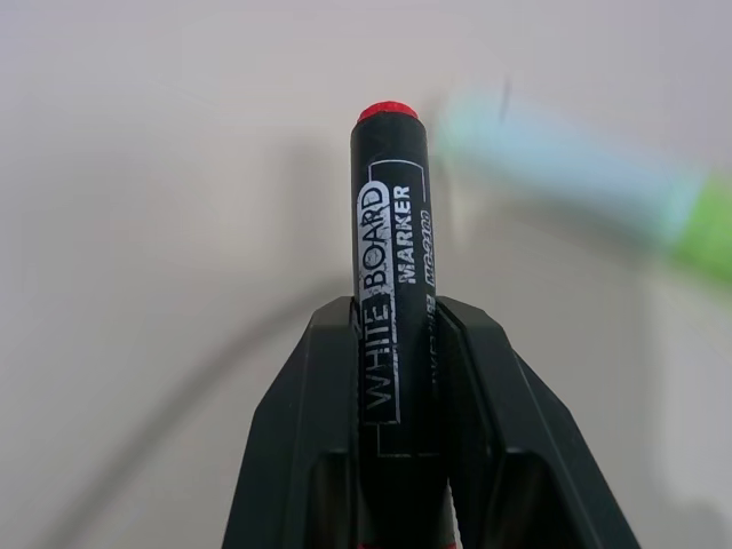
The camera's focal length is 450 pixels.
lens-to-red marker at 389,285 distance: 0.089 m
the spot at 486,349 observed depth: 0.071 m
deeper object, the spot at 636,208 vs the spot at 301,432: the spot at 636,208
